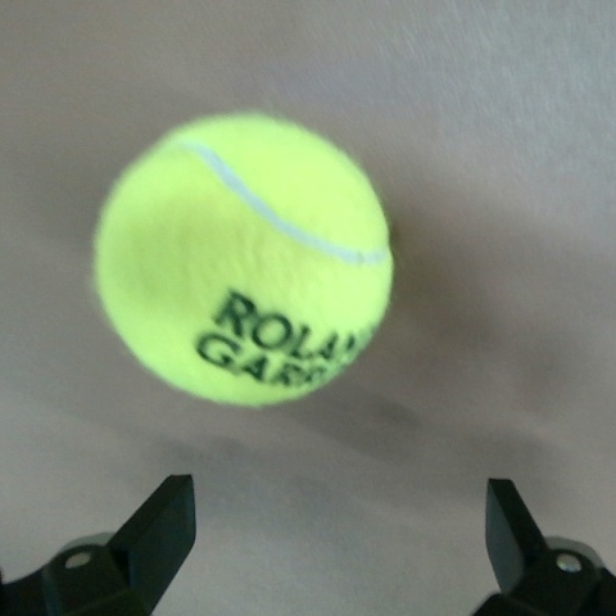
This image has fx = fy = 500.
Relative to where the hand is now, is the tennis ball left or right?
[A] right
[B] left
[B]
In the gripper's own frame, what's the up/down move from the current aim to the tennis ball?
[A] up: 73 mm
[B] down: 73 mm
[A]
